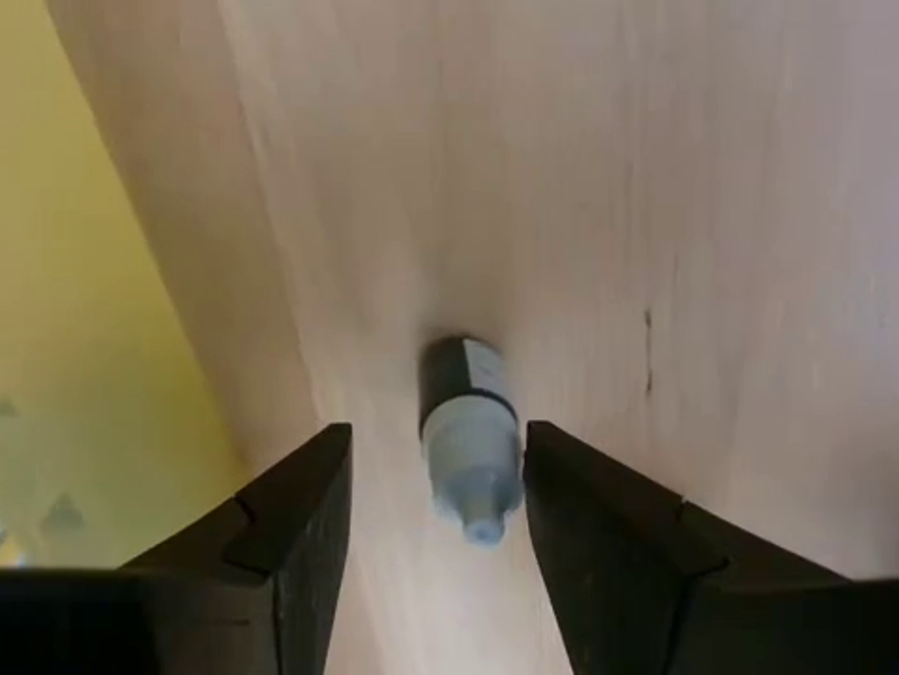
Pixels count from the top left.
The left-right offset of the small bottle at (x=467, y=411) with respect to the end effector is 0.4 centimeters to the right.
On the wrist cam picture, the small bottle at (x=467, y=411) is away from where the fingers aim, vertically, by 0.7 centimeters up.
